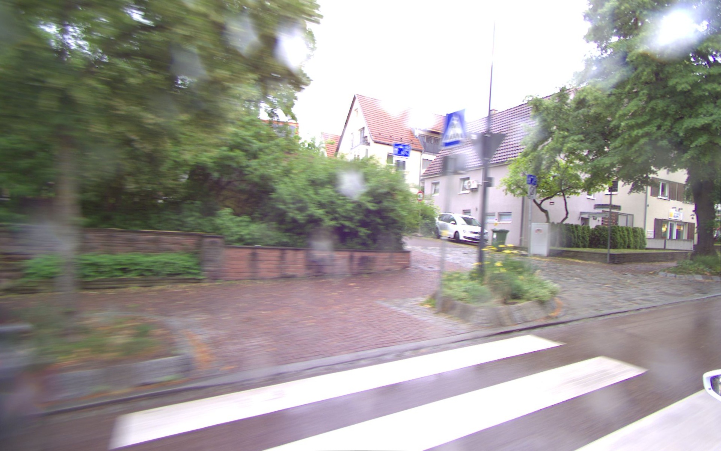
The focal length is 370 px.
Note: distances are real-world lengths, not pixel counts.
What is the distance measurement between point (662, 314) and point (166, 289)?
9639mm

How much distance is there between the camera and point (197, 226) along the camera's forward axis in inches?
366

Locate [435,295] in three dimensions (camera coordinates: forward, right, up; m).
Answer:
(6.85, 1.33, -1.19)

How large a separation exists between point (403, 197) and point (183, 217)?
243 inches

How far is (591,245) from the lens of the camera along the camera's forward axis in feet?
64.8

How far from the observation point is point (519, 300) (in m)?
6.59

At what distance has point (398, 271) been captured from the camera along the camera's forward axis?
10.6 metres

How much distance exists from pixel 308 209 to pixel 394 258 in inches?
122

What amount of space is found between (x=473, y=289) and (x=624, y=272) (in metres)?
9.00

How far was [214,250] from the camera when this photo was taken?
27.1 ft

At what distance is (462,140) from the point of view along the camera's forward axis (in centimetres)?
580

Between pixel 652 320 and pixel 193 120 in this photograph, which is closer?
pixel 193 120

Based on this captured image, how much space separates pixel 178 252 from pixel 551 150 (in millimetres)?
13764

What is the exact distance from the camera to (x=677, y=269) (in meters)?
12.4

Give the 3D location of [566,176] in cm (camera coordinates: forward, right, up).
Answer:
(1951, 1071, 261)

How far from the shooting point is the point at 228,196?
38.4ft

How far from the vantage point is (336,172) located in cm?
993

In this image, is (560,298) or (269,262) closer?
(560,298)

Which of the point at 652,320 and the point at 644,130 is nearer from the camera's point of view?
the point at 652,320

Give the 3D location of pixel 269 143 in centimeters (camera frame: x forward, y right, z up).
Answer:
(988, -251, 218)

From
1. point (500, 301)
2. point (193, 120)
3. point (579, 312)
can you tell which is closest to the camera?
point (193, 120)

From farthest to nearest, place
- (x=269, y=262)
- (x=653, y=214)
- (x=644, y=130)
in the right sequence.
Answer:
(x=653, y=214)
(x=644, y=130)
(x=269, y=262)

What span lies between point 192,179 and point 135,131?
5.44 m
